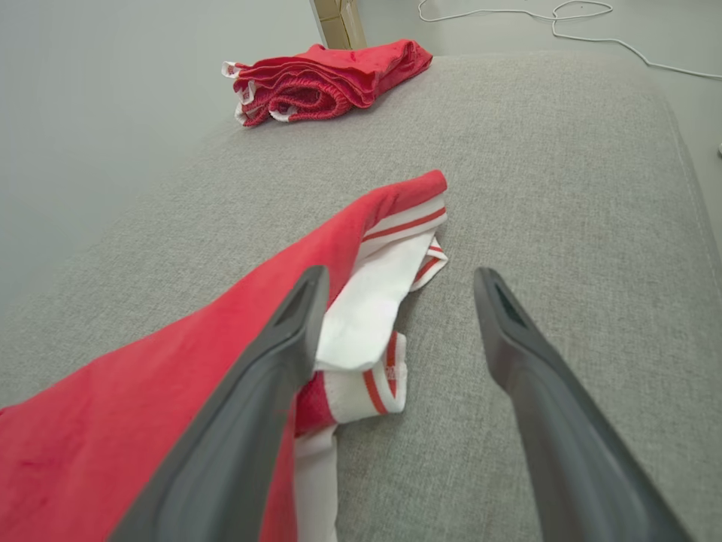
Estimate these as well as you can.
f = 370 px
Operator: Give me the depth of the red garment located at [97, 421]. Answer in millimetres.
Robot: 137 mm or so.
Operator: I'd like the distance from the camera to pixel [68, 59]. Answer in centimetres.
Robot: 52.2 cm, roughly.
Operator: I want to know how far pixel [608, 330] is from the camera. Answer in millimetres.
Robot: About 159 mm from the camera.
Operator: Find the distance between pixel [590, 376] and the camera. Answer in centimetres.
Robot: About 14.6 cm from the camera.
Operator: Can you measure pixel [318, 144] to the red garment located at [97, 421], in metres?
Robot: It's about 0.253 m.
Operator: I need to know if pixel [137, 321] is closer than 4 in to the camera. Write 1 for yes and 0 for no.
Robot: 0
